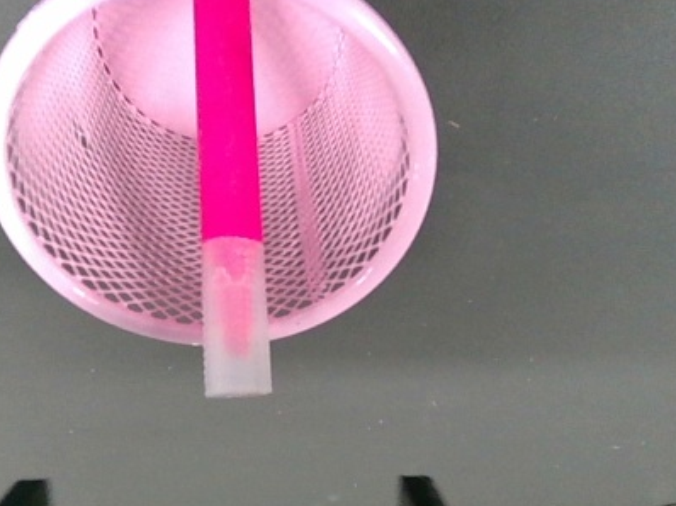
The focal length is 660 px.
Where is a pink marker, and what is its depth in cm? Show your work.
Position in the image: (231, 211)
Edge pixels: (200, 190), (258, 187)
Size in pixels = √((258 − 200)² + (190 − 187)²) = 58 px
Actual size ≈ 1.3 cm
Depth = focal length × actual size ÷ size in pixels = 660 × 1.3 ÷ 58 = 14.8 cm
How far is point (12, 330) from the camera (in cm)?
28.8
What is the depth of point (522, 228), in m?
0.265
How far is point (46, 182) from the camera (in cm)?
15.2
